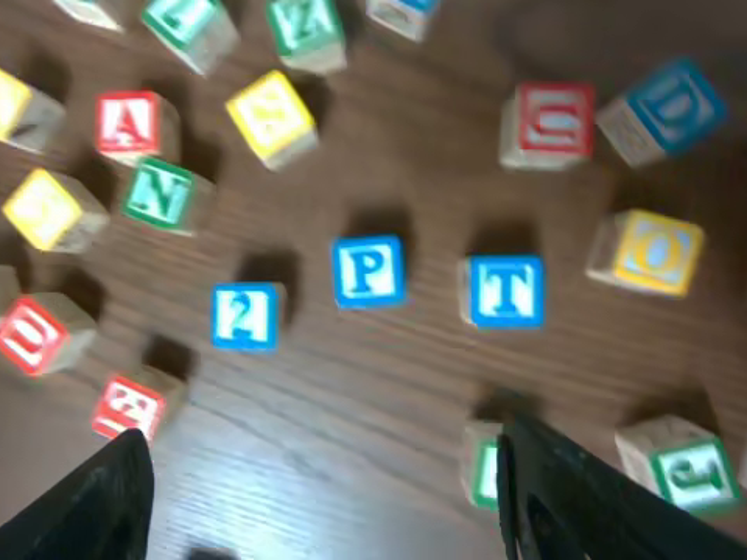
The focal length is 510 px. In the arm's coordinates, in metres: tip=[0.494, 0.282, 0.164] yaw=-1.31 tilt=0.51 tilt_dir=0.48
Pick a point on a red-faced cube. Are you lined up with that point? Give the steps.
Red-faced cube: pixel (550, 117)
Spot straight below the gripper: (350, 367)
Error right in the picture ≈ 0.087 m
Error up in the picture ≈ 0.113 m
Picture right, in the arm's axes = (cos(yaw), sin(yaw)) = (cos(-1.31), sin(-1.31)) = (0.258, -0.966)
Picture up, in the arm's axes = (-sin(yaw), cos(yaw)) = (0.966, 0.258)
Move = error right * picture right + error up * picture up = 0.087 * (0.258, -0.966) + 0.113 * (0.966, 0.258) = (0.132, -0.055) m
Goal = tip + move = (0.494, 0.282) + (0.132, -0.055) = (0.626, 0.227) m
Length of the move = sqrt(0.132^2 + (-0.055)^2) = 0.143 m
Lined up (within 0.02 m)? 0.143 >= 0.02, so no
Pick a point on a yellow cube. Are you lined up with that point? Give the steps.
Yellow cube: pixel (270, 111)
Spot straight below the gripper: (350, 367)
Error right in the picture ≈ -0.035 m
Error up in the picture ≈ 0.119 m
Picture right, in the arm's axes = (cos(yaw), sin(yaw)) = (cos(-1.31), sin(-1.31)) = (0.258, -0.966)
Picture up, in the arm's axes = (-sin(yaw), cos(yaw)) = (0.966, 0.258)
Move = error right * picture right + error up * picture up = -0.035 * (0.258, -0.966) + 0.119 * (0.966, 0.258) = (0.106, 0.065) m
Goal = tip + move = (0.494, 0.282) + (0.106, 0.065) = (0.600, 0.347) m
Length of the move = sqrt(0.106^2 + 0.065^2) = 0.124 m
Lined up (within 0.02 m)? 0.124 >= 0.02, so no
